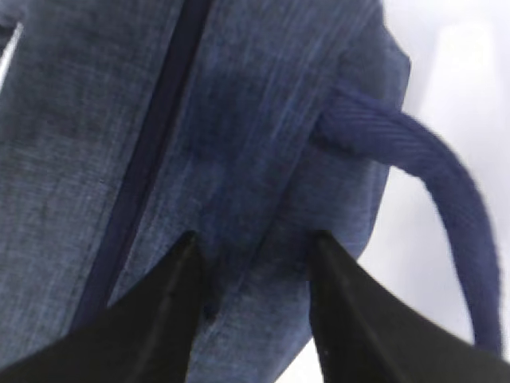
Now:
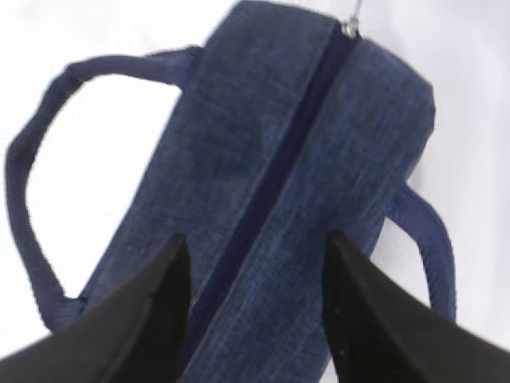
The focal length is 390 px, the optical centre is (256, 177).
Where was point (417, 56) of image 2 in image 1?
out of view
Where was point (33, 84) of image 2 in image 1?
out of view
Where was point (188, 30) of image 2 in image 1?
out of view
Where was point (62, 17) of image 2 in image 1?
out of view
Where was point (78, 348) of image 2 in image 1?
on the gripper
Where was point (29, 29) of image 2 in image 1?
out of view
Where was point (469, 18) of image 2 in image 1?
out of view
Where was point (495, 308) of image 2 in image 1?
out of view
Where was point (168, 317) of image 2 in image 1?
on the gripper
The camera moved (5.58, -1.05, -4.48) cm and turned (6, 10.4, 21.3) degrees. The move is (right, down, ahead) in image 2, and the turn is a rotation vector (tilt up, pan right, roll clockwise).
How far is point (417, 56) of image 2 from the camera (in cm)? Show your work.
Same point in image 1: out of view, so can't triangulate
Estimated depth ≈ 29.7 cm
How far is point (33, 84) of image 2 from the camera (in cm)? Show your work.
Same point in image 1: out of view, so can't triangulate
Estimated depth ≈ 35.6 cm
